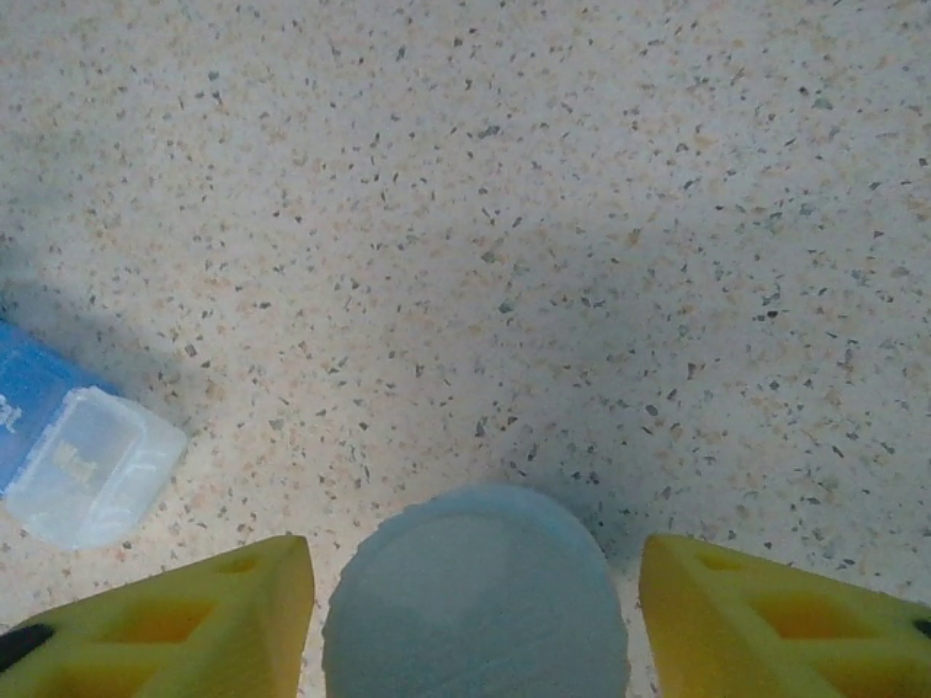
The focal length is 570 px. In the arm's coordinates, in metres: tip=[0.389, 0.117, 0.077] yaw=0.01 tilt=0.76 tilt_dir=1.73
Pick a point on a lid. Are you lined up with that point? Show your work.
Lid: at (95, 471)
Spot straight below the gripper: (476, 566)
Gap right in the picture ≈ -0.115 m
Gap up in the picture ≈ 0.021 m
Picture right, in the arm's axes = (cos(yaw), sin(yaw)) = (cos(0.01), sin(0.01)) = (1.000, 0.010)
Picture up, in the arm's axes = (-sin(yaw), cos(yaw)) = (-0.010, 1.000)
Move = gap right · picture right + gap up · picture up = -0.115 · (1.000, 0.010) + 0.021 · (-0.010, 1.000) = (-0.115, 0.020) m
New position = tip + move = (0.389, 0.117) + (-0.115, 0.020) = (0.274, 0.137) m
Length of the move = √((-0.115)² + 0.020²) = 0.117 m
Lined up (within 0.02 m)? 0.117 ≥ 0.02, so no
